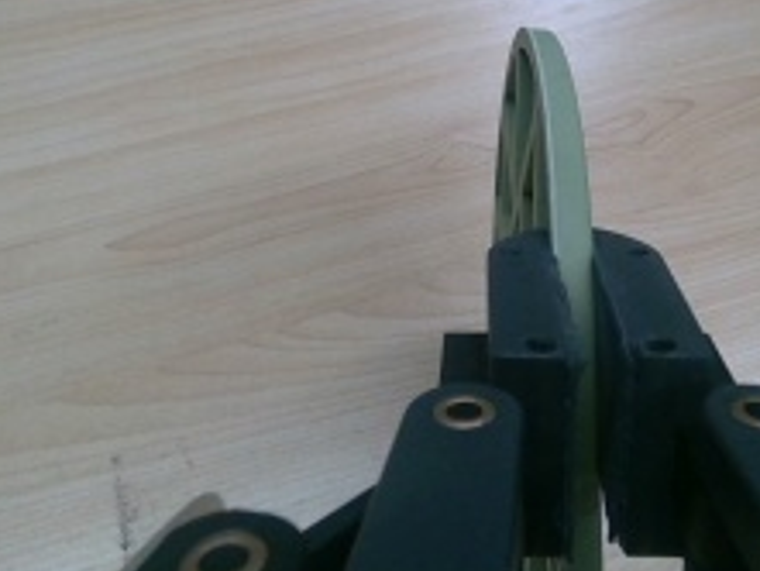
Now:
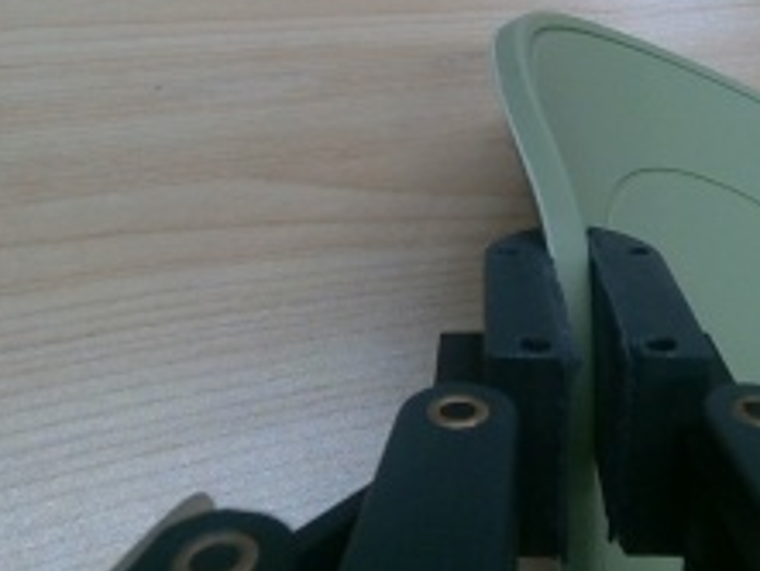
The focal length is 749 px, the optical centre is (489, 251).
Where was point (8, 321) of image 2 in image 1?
out of view
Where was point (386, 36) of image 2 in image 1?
out of view
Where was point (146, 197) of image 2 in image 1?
out of view
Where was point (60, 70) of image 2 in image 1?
out of view
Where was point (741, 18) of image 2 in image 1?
[296, 243]
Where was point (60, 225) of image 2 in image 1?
out of view
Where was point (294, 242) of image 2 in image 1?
out of view
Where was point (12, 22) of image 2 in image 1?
out of view
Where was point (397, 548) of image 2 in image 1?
on the gripper
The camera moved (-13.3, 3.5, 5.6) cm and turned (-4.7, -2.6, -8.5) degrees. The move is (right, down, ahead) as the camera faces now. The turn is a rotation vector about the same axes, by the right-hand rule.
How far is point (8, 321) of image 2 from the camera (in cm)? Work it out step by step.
Match in image 1: out of view, so can't triangulate
Depth by eye ≈ 15.2 cm
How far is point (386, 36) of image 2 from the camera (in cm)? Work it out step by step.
Match in image 1: out of view, so can't triangulate
Depth by eye ≈ 20.2 cm
